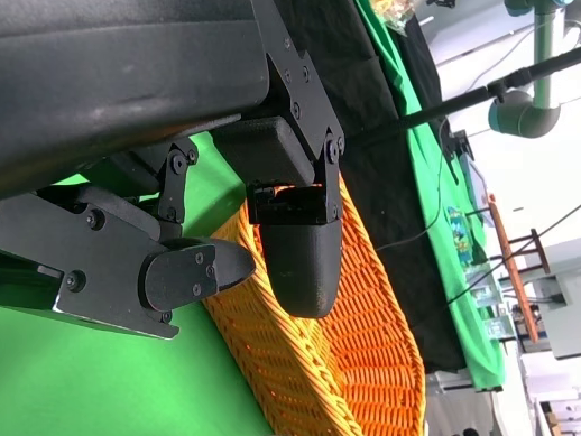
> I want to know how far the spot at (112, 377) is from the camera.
~24.8 cm
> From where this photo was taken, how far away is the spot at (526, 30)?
~161.6 cm
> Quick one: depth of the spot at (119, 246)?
~9.2 cm
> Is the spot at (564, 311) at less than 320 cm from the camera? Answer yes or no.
Yes
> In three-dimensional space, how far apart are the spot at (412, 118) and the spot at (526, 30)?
~114.1 cm
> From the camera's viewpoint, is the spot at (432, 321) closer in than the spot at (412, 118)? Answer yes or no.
No
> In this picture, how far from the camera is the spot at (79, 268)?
~8.2 cm
